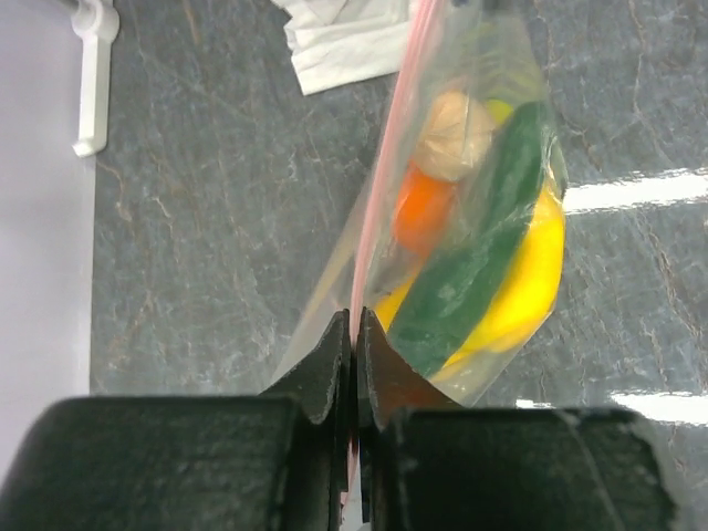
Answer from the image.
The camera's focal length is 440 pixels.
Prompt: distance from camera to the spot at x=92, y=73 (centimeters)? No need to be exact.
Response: 57cm

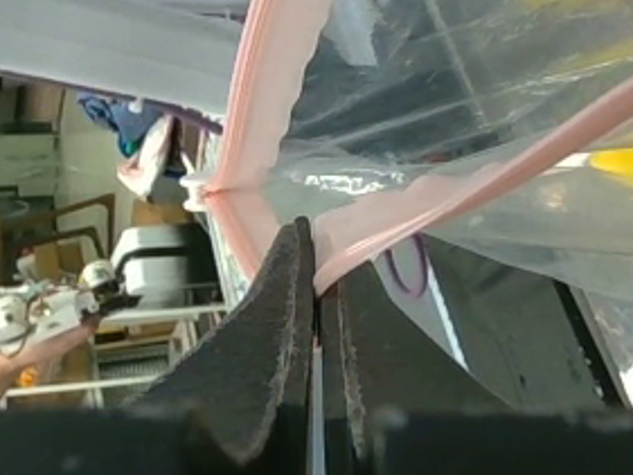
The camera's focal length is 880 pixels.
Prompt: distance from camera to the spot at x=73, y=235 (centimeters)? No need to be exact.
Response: 428cm

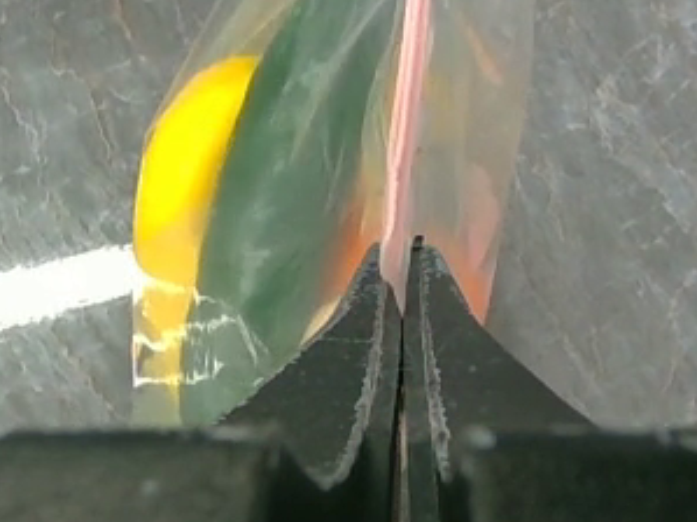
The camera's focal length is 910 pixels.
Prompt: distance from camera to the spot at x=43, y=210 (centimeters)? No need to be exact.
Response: 44cm

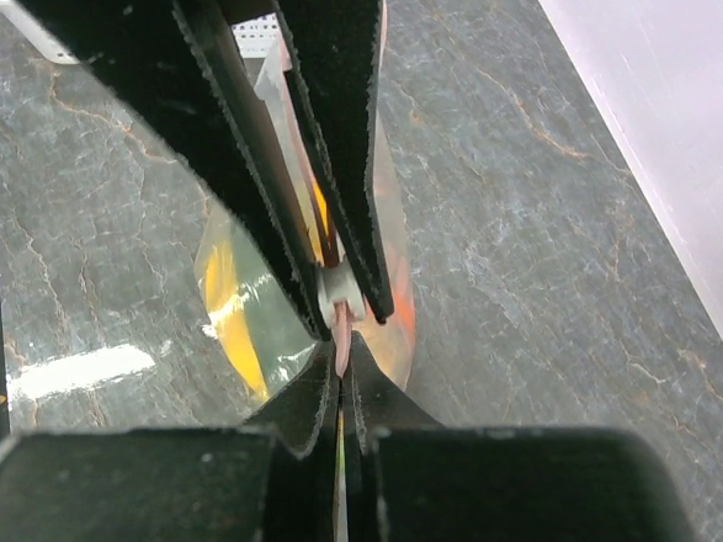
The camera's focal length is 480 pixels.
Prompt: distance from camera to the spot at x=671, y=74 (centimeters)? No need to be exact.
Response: 57cm

